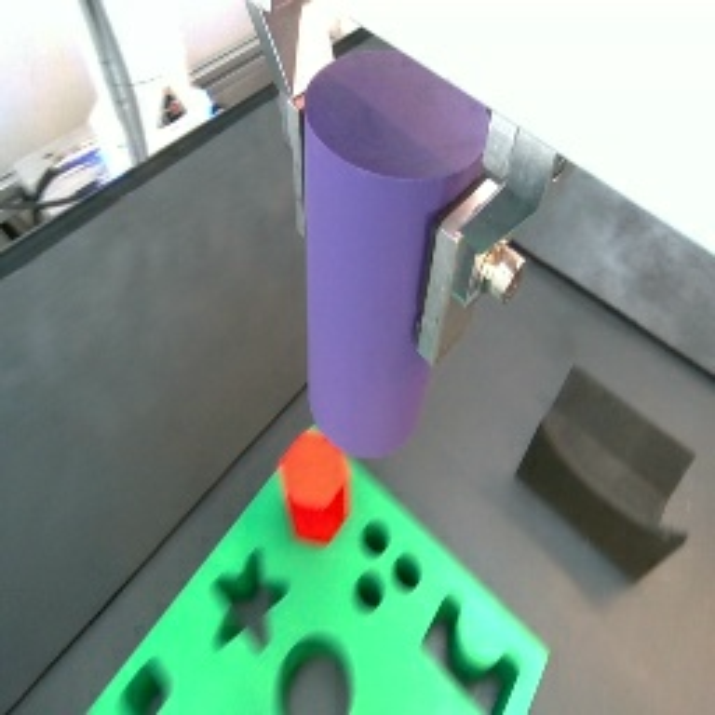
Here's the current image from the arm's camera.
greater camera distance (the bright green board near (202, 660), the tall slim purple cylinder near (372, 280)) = The bright green board
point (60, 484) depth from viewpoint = 0.35 meters
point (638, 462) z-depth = 0.42 meters
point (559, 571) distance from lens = 0.39 meters
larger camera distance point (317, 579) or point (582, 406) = Point (582, 406)
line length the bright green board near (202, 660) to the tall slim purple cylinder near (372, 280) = 0.27 meters
